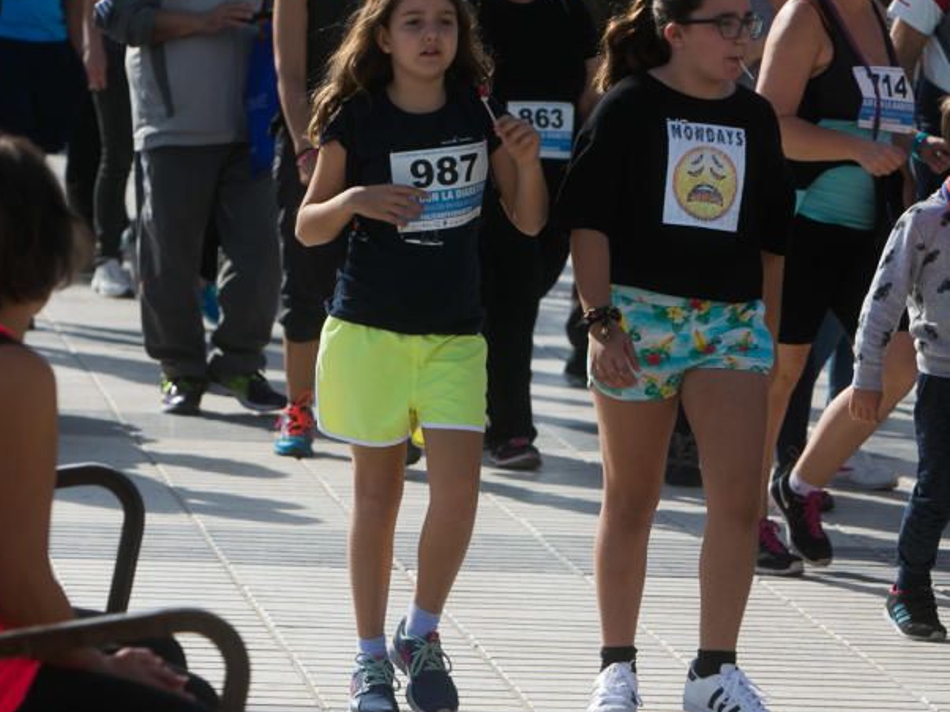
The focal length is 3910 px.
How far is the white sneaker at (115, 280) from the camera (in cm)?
1755.2
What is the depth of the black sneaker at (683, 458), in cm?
1226.9
